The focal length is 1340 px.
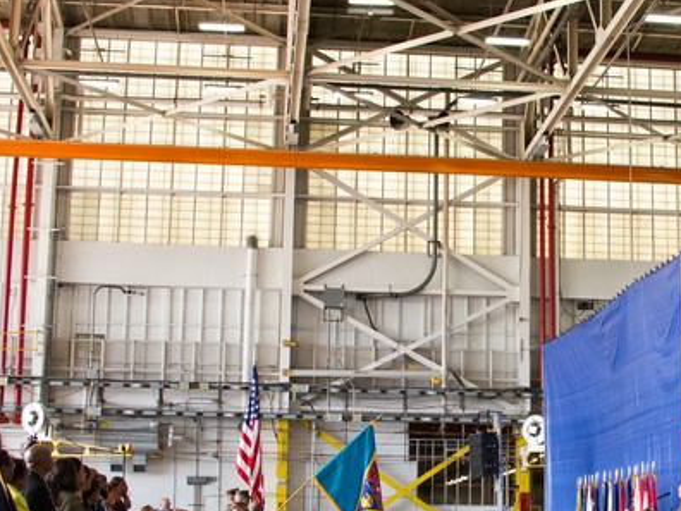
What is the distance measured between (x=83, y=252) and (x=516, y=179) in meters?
8.80

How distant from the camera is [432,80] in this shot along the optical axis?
2177 centimetres

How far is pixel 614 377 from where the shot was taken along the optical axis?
20596 mm

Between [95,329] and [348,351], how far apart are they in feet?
16.2

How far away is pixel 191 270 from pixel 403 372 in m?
4.67

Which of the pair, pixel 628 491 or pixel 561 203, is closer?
pixel 628 491

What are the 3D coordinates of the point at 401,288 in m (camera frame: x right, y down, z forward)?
(1.25, 0.66, 27.22)

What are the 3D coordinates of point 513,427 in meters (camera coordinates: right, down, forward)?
(3.55, 3.54, 27.37)

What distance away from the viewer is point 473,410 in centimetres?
2717

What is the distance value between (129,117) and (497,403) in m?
9.40

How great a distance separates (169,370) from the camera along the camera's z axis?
27118mm

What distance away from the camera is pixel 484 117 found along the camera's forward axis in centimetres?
2735

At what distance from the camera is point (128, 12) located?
26.9 metres

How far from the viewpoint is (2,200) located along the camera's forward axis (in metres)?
27.6

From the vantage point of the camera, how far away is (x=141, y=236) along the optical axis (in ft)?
90.4

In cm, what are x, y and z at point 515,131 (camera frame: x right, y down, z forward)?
(360, -256, 2755)

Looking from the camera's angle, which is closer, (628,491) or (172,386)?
(628,491)

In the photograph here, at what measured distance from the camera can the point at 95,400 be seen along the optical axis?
26834mm

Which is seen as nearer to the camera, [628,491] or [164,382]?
[628,491]

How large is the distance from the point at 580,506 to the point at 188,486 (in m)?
8.27

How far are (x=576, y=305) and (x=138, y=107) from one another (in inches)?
378
